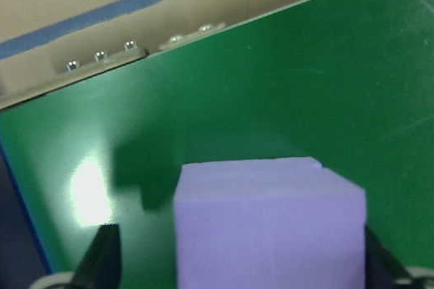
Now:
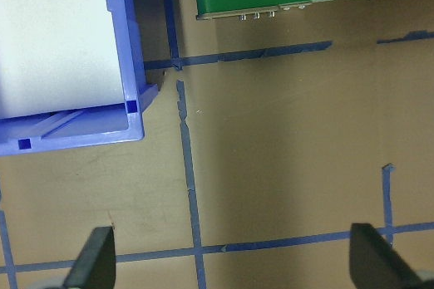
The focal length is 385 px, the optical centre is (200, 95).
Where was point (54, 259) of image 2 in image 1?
out of view
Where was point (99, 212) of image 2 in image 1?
out of view
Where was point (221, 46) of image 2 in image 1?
out of view
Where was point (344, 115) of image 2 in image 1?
out of view
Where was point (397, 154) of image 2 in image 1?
out of view
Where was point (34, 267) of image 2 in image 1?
out of view
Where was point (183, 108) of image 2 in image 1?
out of view
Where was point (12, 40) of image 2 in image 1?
out of view
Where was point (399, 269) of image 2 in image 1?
on the gripper
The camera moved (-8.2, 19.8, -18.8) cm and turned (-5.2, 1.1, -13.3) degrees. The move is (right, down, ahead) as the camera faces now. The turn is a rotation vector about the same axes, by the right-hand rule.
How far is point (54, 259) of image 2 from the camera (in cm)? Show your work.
In image 1: out of view, so can't triangulate
Estimated depth ≈ 49.2 cm
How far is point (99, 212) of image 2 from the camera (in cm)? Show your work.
In image 1: out of view, so can't triangulate
Estimated depth ≈ 48.2 cm
